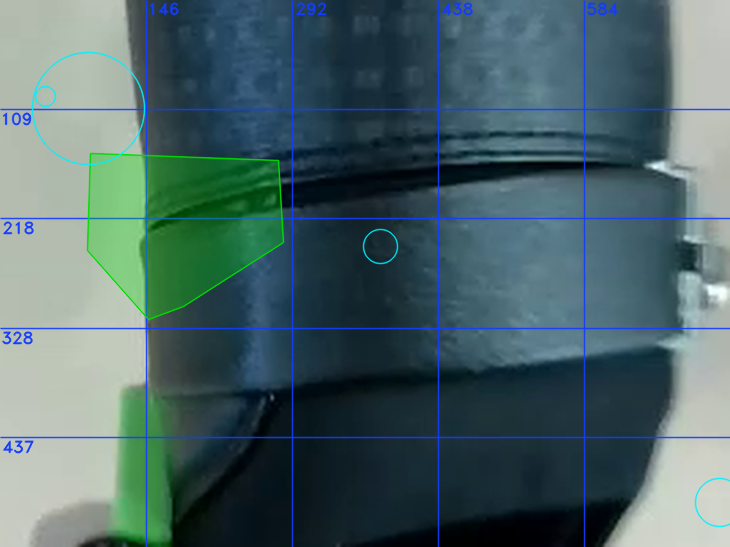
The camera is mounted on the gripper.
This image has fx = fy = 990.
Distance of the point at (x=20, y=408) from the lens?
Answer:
Approximately 32.4 cm
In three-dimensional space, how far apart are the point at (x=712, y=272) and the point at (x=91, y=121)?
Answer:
Approximately 20.7 cm
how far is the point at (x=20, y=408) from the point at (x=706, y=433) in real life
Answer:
Approximately 25.3 cm
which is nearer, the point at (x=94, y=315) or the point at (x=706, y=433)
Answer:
The point at (x=94, y=315)
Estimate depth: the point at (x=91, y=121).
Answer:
Approximately 27.8 cm
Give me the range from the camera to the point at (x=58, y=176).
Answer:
Approximately 28.4 cm
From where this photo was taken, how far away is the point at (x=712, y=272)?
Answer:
Approximately 32.4 cm
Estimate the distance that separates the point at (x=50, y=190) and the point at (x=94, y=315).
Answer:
Approximately 4.6 cm
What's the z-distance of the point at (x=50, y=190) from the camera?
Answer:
Approximately 28.6 cm
